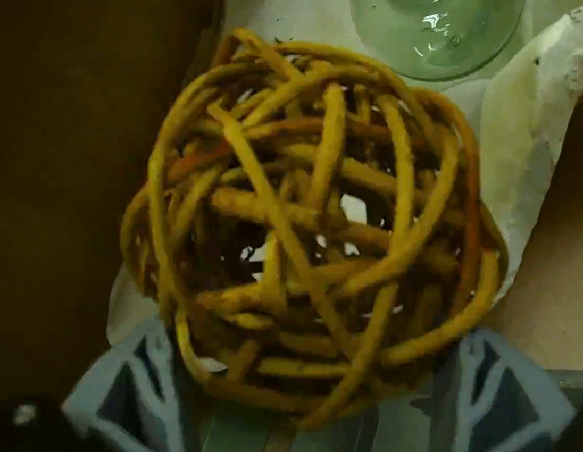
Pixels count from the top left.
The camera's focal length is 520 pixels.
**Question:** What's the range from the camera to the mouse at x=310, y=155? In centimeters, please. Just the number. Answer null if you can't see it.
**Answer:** null

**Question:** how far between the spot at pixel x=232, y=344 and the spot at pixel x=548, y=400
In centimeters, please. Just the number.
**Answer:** 5.7

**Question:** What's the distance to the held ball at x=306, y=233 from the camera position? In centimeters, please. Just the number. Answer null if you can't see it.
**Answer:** 9.2

